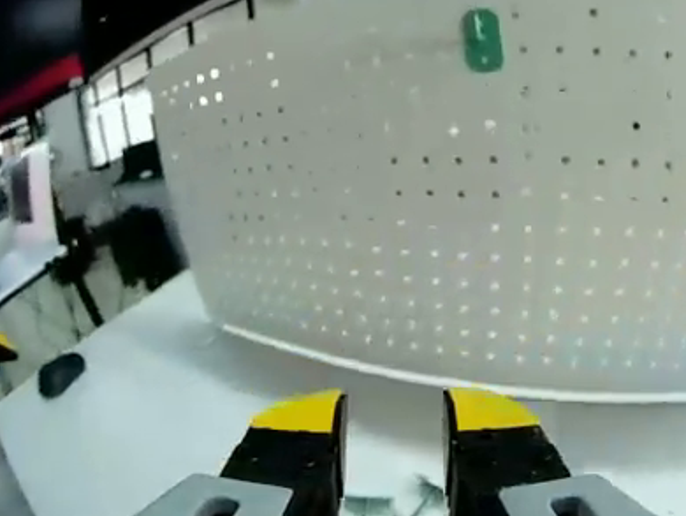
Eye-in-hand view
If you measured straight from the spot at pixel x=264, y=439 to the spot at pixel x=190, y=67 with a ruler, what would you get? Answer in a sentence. The estimated distance from the spot at pixel x=190, y=67 to the spot at pixel x=264, y=439 is 38.7 cm.
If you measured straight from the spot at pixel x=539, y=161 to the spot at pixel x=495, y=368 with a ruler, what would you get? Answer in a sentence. The estimated distance from the spot at pixel x=495, y=368 to the spot at pixel x=539, y=161 is 19.8 cm.
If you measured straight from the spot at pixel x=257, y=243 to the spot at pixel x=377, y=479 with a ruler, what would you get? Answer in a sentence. The estimated distance from the spot at pixel x=377, y=479 to the spot at pixel x=257, y=243 is 26.4 cm.
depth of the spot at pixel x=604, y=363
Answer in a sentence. Looking through the camera, the spot at pixel x=604, y=363 is about 26.1 cm away.
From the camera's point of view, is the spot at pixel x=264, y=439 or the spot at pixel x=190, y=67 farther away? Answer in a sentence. Between the spot at pixel x=190, y=67 and the spot at pixel x=264, y=439, the one lying at greater depth is the spot at pixel x=190, y=67.
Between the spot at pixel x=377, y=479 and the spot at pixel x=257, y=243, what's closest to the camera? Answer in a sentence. In the comparison between the spot at pixel x=377, y=479 and the spot at pixel x=257, y=243, the closer to the camera is the spot at pixel x=377, y=479.
